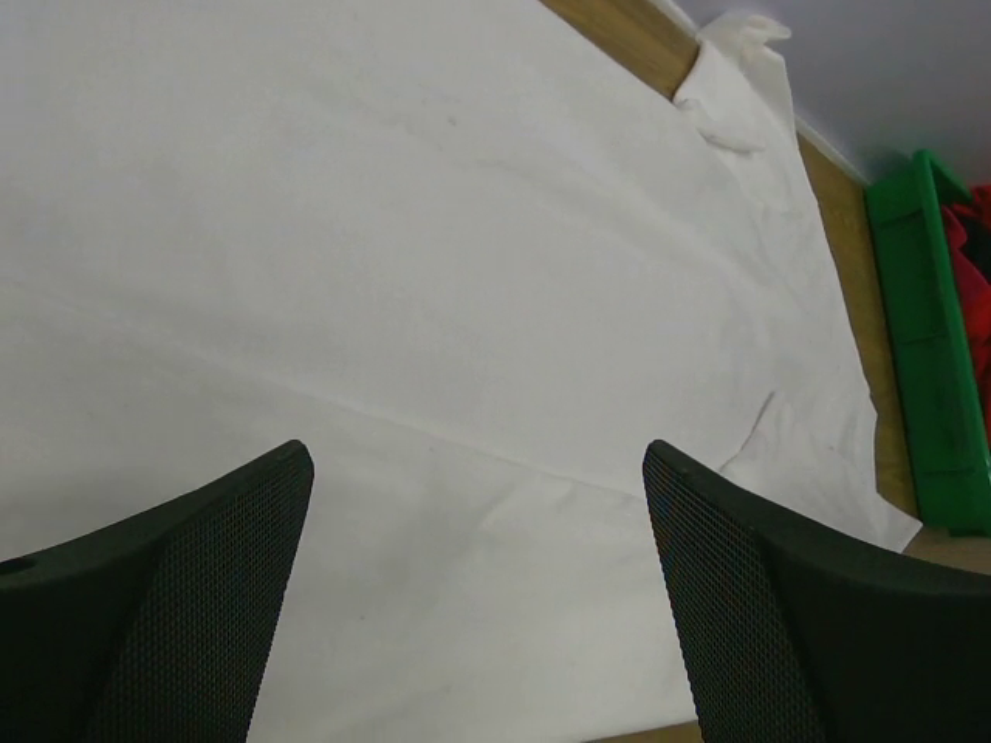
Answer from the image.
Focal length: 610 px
(1) The white cloth at (408, 239) is on the left or the right of the end effector? Reply in plain English.
Solution: left
(2) What is the forward (approach-axis) distance from the jaw tips to the white cloth at (408, 239)? Reply in plain English.
Solution: Close to 12.5 cm.
